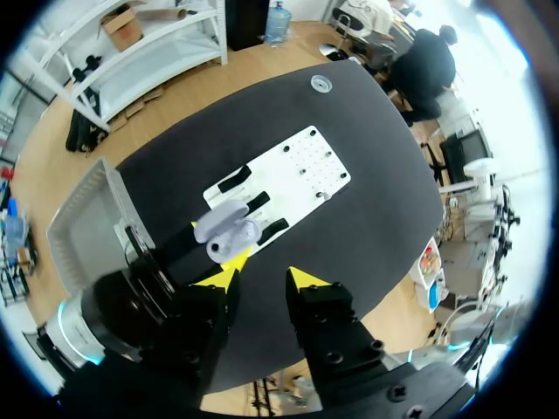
> Could you check which is nearer to the camera, pixel <200, 236> or pixel <243, 99>?
pixel <200, 236>
> Please tell me whether pixel <424, 161> or pixel <199, 171> is farther from the camera.
pixel <424, 161>
> Is pixel <258, 303> in front of pixel <330, 77>, as seen from the camera?
yes
> Distance of pixel <360, 271> relative to pixel <330, 77>, in inches?
21.9 inches
> What's the camera depth reading for pixel <360, 271>, in inches?
15.5 inches
> Q: distance between pixel <258, 303> and pixel <424, 161>, in inches?
27.2 inches
> Let me check the distance from pixel <200, 236> to pixel <199, 171>. Report lengths in inches.
10.6 inches
